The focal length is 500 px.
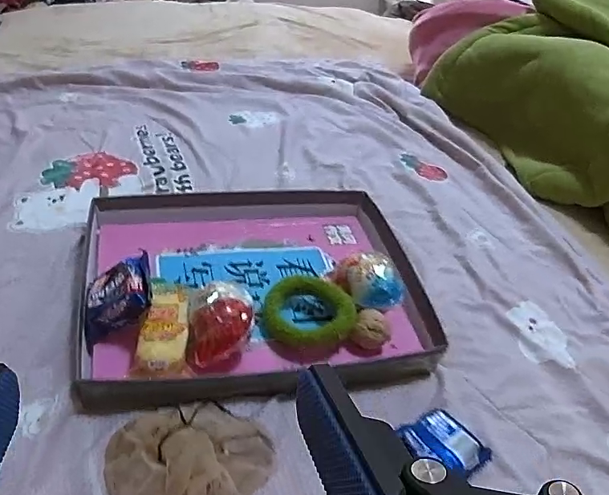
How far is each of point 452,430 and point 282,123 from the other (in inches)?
19.89

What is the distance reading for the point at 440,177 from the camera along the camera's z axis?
671 millimetres

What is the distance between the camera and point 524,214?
61.3 cm

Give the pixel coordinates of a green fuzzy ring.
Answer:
(309, 316)

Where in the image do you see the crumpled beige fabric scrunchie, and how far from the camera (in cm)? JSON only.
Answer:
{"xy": [188, 463], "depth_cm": 26.8}

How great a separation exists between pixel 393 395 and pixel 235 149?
390mm

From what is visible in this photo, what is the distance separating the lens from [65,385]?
0.33 metres

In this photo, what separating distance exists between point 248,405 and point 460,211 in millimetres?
386

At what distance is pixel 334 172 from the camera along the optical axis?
63.3cm

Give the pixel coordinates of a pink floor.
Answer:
[285, 359]

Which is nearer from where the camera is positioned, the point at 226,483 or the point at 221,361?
the point at 226,483

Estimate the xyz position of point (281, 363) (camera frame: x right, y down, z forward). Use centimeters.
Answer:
(-1.6, 9.3, 39.2)

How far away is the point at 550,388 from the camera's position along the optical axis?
40.9cm

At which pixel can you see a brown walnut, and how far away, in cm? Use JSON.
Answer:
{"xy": [371, 330], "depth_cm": 40.6}

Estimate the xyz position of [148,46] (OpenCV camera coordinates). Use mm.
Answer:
(-332, -458, 1017)

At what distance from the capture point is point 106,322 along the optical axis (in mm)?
365

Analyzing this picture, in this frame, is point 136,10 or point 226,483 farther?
point 136,10

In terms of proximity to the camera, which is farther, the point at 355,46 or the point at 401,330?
the point at 355,46

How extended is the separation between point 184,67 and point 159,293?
618 millimetres

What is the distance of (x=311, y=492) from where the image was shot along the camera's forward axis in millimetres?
304

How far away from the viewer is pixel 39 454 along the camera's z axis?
27.9cm
